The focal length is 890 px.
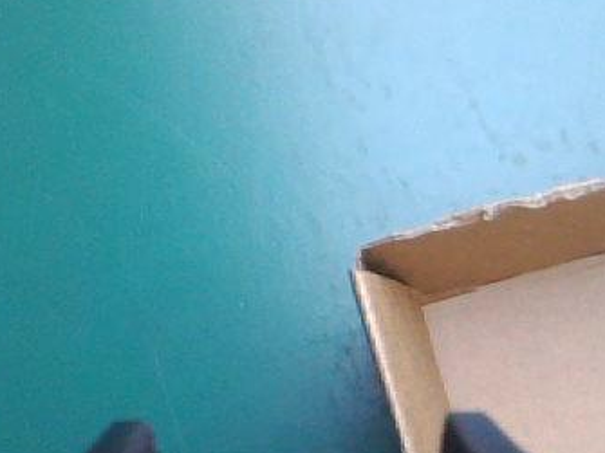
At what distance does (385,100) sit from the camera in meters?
0.36

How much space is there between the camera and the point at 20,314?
362mm

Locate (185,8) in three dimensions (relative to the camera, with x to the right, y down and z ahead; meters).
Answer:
(-0.049, -0.092, 0.378)

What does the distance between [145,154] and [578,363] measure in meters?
0.19

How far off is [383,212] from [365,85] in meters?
0.05

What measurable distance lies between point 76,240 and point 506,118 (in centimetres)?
17.9

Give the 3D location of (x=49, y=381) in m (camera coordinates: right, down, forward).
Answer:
(-0.101, 0.062, 0.355)

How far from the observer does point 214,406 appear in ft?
1.13

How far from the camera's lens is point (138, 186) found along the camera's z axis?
0.37 meters

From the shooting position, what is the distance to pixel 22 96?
0.38 m

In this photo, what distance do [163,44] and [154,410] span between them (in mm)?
152

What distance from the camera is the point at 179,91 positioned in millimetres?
371

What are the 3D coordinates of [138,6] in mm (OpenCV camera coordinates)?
(-70, -94, 382)

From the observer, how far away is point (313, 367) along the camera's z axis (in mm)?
342

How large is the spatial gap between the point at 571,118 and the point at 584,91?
0.01m

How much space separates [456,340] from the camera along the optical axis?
1.070ft

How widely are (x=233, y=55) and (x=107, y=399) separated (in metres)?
0.15

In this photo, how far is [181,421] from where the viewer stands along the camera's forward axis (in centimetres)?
34.5
